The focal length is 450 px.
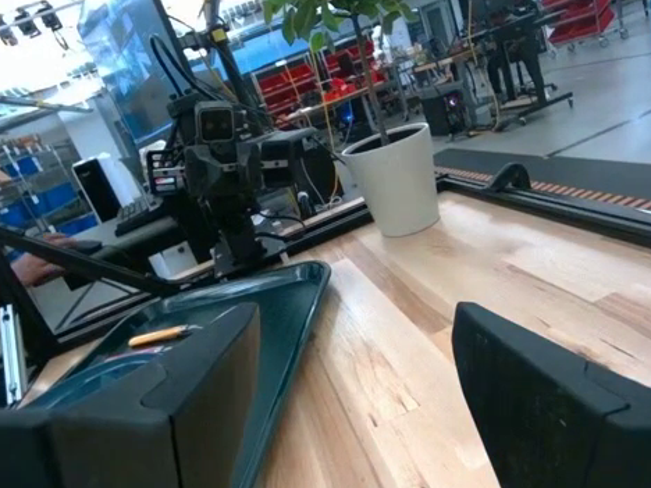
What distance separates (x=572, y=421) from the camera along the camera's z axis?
2.51 inches

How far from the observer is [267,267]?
785 millimetres

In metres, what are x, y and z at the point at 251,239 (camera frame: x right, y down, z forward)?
(-0.128, -0.007, 0.767)

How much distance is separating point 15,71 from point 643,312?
19.874ft

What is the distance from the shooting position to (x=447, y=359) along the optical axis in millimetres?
384

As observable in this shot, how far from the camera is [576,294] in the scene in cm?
40.9

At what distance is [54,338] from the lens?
0.78 m

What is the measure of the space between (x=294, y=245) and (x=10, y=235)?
0.47 m

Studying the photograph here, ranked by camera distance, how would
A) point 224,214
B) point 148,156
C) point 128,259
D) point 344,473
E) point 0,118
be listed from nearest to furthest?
1. point 344,473
2. point 148,156
3. point 224,214
4. point 128,259
5. point 0,118

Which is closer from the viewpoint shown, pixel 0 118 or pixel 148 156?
pixel 148 156

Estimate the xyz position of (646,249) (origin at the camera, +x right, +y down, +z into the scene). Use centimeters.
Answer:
(31.6, 0.6, 43.9)

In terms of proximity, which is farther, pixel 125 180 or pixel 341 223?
pixel 125 180

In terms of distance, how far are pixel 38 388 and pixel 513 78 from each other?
6037 mm

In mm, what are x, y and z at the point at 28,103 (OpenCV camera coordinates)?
(-3253, -1538, 4783)

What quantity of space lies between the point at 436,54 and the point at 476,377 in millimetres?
5926

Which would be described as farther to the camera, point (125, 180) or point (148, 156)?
point (125, 180)

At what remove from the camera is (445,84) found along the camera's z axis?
5.35 meters

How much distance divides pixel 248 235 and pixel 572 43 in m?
6.83

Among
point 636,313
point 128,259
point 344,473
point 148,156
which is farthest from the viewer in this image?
point 128,259

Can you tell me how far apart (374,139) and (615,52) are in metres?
6.96

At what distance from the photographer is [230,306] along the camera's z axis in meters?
0.68

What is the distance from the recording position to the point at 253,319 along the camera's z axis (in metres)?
0.09

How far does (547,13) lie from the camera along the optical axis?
17.720 feet
